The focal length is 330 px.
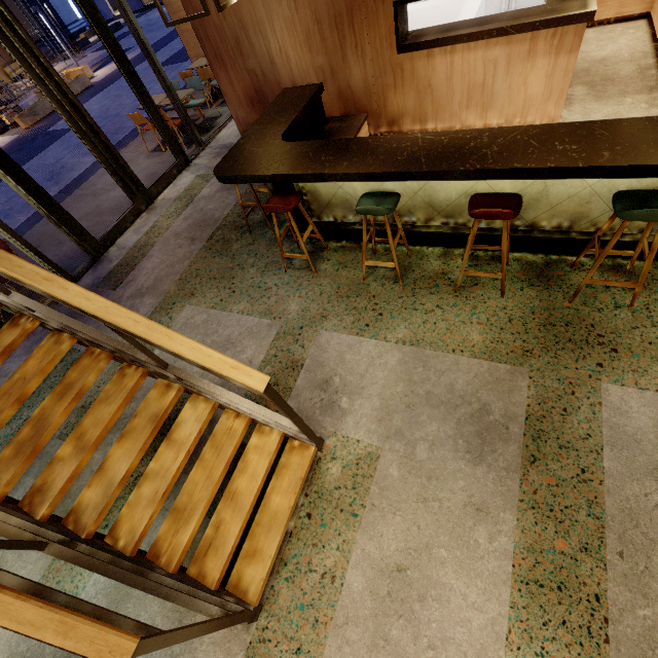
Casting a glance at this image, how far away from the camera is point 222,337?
390 centimetres

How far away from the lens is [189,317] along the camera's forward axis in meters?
4.25

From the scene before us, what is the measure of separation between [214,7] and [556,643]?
795cm

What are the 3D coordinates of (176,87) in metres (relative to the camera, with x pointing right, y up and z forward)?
(-3.69, 5.82, 7.94)

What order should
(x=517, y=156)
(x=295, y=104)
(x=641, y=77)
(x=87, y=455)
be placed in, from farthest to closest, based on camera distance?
(x=641, y=77) > (x=295, y=104) > (x=517, y=156) > (x=87, y=455)

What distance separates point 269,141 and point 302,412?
308 cm

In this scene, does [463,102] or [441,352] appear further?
[463,102]

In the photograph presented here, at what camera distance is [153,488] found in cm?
235

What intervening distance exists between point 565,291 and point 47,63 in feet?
23.5

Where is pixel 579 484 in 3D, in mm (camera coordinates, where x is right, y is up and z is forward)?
(1733, -1078, 2277)

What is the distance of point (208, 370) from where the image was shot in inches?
78.0

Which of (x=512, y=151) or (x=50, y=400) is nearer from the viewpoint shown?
(x=50, y=400)

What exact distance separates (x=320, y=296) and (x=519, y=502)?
2666 mm

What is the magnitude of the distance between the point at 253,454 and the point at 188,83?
29.2 ft

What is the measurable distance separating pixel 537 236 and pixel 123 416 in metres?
4.75

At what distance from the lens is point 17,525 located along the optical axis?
2023 millimetres

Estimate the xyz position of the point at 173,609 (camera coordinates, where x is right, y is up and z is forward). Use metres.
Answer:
(-1.17, -2.10, 2.46)

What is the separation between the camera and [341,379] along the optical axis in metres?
3.19

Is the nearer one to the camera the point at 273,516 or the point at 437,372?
the point at 273,516

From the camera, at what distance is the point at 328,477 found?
8.91 ft

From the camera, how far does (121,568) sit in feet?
6.48

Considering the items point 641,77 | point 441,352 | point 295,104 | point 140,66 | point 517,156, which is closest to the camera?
point 517,156

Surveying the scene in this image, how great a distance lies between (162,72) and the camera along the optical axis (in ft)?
20.1
